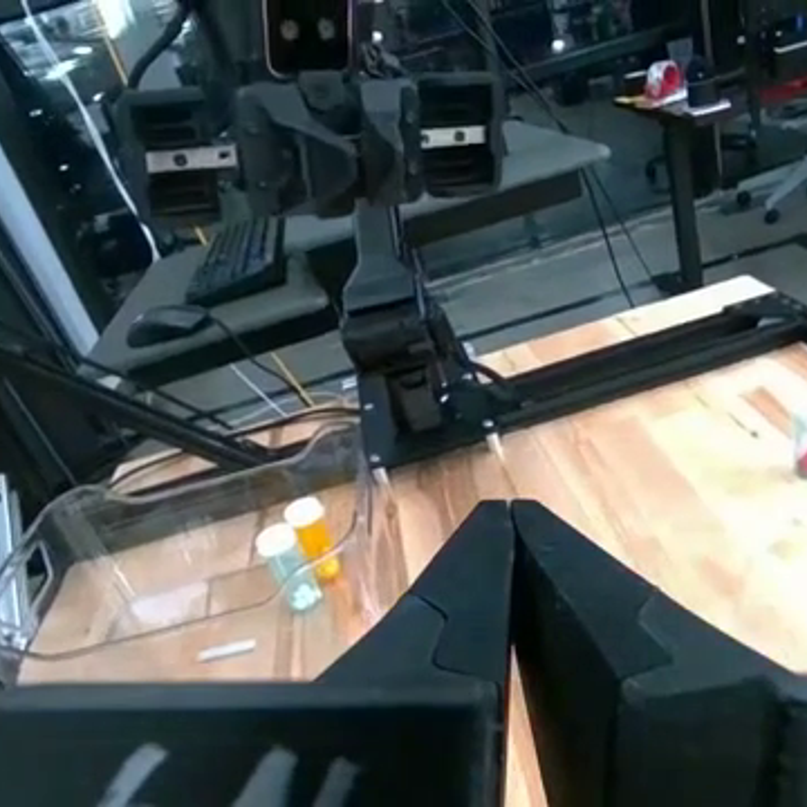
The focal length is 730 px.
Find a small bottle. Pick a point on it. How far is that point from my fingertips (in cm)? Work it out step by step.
Where the fingertips would meet: pixel (518, 526), depth ~ 10.9 cm
Small bottle: pixel (276, 541), depth ~ 51.8 cm
Forward = object depth - fingertip depth = 51.8 - 10.9 = 40.9 cm
Right of the fingertips ~ -13.3 cm
Down from the fingertips ~ 8.1 cm
Distance = sqrt(forward**2 + right**2 + down**2) = sqrt(40.9**2 + (-13.3)**2 + 8.1**2) = 43.8 cm
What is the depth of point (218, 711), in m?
0.035
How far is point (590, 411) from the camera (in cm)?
68.1
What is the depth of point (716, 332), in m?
0.717
